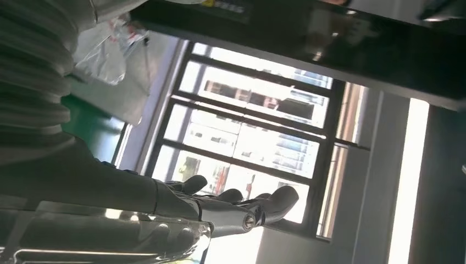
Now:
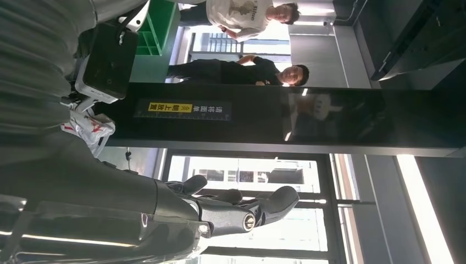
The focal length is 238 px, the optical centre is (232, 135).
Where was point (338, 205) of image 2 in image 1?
[335, 144]
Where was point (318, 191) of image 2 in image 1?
[321, 127]
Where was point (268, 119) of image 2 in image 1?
[286, 31]
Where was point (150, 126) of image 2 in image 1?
[171, 13]
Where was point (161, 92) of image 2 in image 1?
out of view
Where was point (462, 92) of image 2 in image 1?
out of view
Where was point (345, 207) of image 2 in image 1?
[342, 147]
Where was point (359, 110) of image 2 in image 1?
[379, 41]
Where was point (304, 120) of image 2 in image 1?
[321, 39]
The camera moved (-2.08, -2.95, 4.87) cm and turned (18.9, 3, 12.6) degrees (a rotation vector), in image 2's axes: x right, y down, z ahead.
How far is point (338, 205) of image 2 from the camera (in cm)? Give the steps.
Match in image 1: (335, 144)
Lens distortion: small
Without the rotation = (335, 144) rotated by (-18.9, -3, -12.6) degrees = (334, 202)
Parallax in x = 334 - 338 = -4 px, too small to triangulate
Depth by eye ≈ 251.3 cm
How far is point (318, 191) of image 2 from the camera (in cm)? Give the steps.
Match in image 1: (321, 127)
Lens distortion: small
Without the rotation = (321, 127) rotated by (-18.9, -3, -12.6) degrees = (314, 188)
Parallax in x = 314 - 318 = -4 px, too small to triangulate
Depth by eye ≈ 266.1 cm
